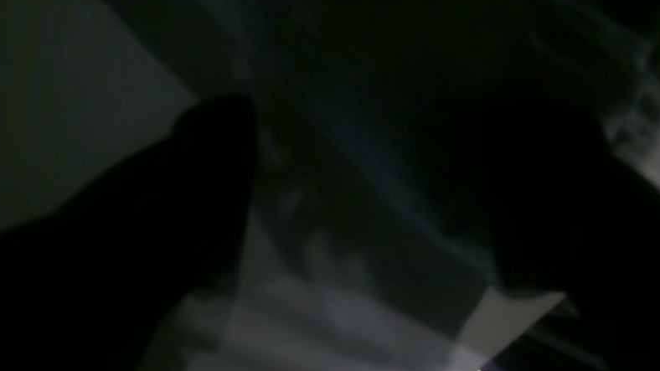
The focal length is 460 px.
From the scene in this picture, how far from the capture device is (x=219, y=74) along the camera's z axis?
4.59 inches

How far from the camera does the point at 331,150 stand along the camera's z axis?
4.86 inches

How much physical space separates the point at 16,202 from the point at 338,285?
0.259ft

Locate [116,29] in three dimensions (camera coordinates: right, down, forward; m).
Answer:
(-0.050, -0.037, 0.112)

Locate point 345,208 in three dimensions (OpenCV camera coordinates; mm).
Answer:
(5, 6, 127)

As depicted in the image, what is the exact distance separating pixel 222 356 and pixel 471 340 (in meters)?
0.073

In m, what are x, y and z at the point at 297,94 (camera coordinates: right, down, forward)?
(-0.008, -0.024, 0.119)

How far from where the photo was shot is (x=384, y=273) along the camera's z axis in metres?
0.131

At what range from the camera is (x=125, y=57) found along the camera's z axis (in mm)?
113

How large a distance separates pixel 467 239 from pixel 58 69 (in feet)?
0.374

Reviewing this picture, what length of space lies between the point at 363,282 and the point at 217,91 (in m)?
0.065

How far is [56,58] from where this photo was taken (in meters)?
0.110

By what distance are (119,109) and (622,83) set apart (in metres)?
0.138

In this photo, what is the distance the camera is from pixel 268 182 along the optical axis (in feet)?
0.400

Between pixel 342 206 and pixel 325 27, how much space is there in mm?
48

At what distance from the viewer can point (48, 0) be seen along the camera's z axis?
10.9cm

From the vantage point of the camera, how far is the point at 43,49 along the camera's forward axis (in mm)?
110

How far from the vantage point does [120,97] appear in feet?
0.374
